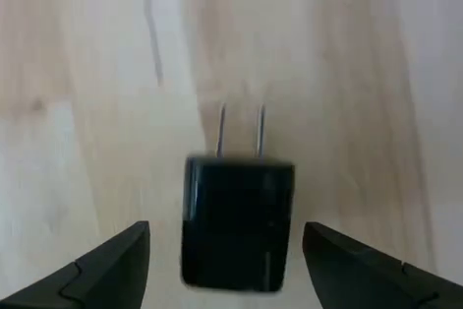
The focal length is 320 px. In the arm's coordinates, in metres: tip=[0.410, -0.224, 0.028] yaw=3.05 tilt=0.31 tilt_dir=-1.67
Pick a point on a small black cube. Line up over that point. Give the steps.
Small black cube: pixel (237, 234)
Going straight down, the gripper lands at: (228, 230)
Offset right in the picture ≈ 0.002 m
Offset up in the picture ≈ 0.000 m
Picture right, in the arm's axes = (cos(yaw), sin(yaw)) = (cos(3.05), sin(3.05)) = (-0.996, 0.091)
Picture up, in the arm's axes = (-sin(yaw), cos(yaw)) = (-0.091, -0.996)
Move = offset right × picture right + offset up × picture up = 0.002 × (-0.996, 0.091) + 0.000 × (-0.091, -0.996) = (-0.002, 0.000) m
New position = tip + move = (0.410, -0.224) + (-0.002, 0.000) = (0.408, -0.224) m
Distance to move = √((-0.002)² + 0.000²) = 0.002 m
Lined up before moving (within 0.02 m)? 0.002 < 0.02, so yes
